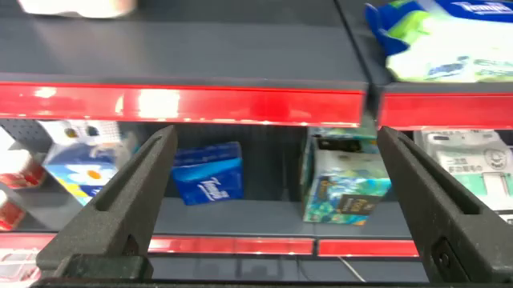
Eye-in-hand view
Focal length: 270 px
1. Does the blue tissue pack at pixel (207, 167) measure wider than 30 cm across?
No
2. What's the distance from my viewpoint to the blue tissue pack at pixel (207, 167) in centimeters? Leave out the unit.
54.8
